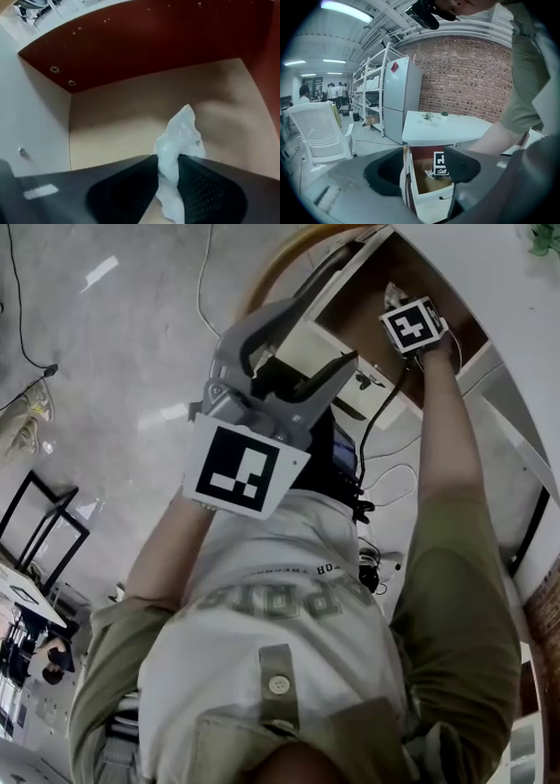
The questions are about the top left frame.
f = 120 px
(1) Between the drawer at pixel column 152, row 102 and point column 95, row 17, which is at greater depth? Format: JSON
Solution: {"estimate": "drawer at pixel column 152, row 102"}
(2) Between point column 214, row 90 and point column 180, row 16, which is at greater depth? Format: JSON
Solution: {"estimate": "point column 214, row 90"}
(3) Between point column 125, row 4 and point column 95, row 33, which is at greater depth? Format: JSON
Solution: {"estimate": "point column 95, row 33"}
